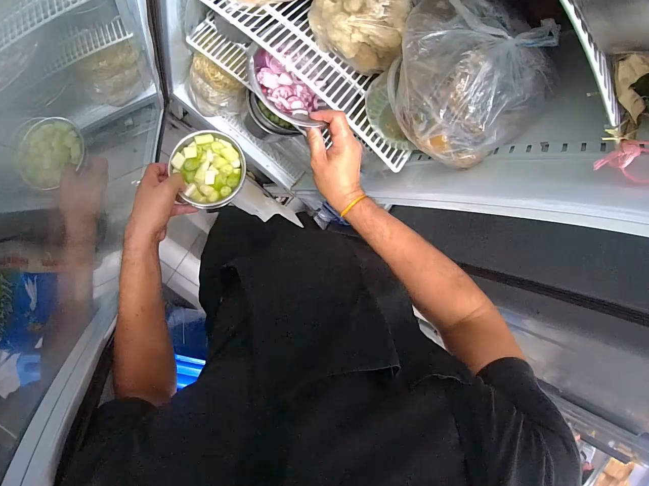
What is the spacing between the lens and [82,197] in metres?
0.87

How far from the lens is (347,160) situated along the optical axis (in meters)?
0.43

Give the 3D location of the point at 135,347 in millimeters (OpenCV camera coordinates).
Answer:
(-239, 140, 332)

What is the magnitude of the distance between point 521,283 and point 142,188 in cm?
68.8

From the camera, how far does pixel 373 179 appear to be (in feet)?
1.76

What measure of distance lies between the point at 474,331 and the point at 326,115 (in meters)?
0.35

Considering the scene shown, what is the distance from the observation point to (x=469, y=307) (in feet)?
1.22

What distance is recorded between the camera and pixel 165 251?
1.25 m

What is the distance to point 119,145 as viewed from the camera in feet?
3.14

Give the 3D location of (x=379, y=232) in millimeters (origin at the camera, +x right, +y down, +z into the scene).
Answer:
(77, -15, 433)

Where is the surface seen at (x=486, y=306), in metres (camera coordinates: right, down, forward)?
(0.218, 0.084, 0.368)

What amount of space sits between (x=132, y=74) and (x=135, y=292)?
0.57 meters

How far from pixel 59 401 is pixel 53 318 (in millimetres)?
666

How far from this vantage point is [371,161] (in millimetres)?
533

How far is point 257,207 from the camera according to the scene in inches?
51.48

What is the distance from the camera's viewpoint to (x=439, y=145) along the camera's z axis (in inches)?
13.15

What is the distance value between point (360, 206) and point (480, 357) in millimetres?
262
